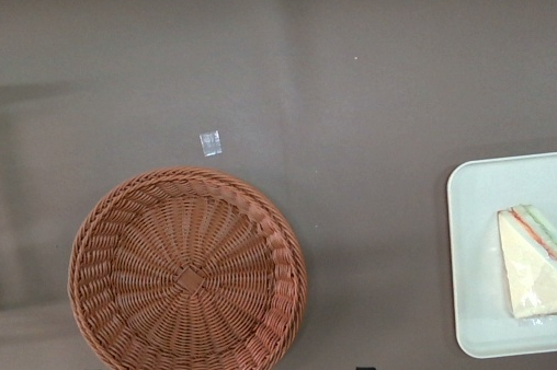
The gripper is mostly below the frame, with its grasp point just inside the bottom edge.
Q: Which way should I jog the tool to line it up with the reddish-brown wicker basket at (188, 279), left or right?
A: left
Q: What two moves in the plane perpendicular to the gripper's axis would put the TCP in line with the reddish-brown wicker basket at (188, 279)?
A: left: 8.0 centimetres, then down: 9.4 centimetres
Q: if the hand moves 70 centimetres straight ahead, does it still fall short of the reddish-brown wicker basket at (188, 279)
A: no
